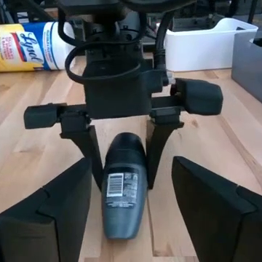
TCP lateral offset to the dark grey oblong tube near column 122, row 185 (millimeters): left 3
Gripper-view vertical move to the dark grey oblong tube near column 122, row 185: down
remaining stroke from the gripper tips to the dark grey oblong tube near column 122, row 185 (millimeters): 92
